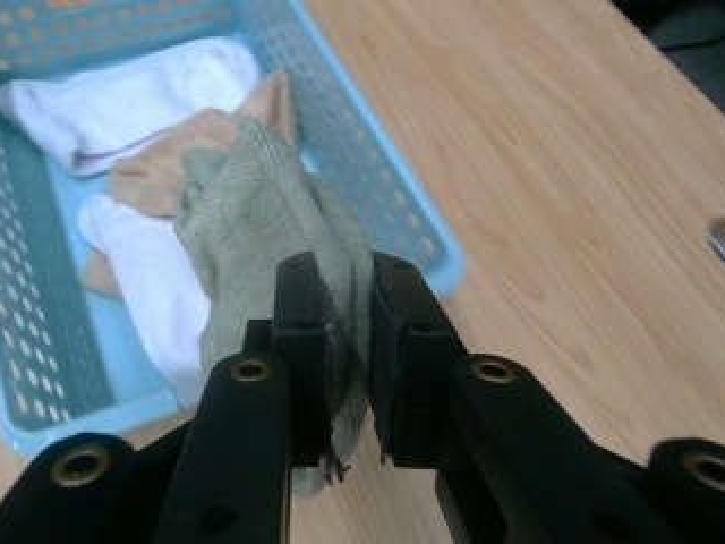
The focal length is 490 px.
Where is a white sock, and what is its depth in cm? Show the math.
Position in the image: (89, 119)
Edges: (27, 133), (257, 83)
Size in pixels = √((257 - 27)² + (133 - 83)²) = 235 px
Real size ≈ 16.2 cm
Distance = focal length × real size / size in pixels = 490 × 16.2 / 235 = 33.8 cm
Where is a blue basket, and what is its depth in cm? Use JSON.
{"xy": [75, 381], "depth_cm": 26.6}
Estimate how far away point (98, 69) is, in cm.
36.3
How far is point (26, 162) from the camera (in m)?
0.33
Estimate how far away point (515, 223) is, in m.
0.34
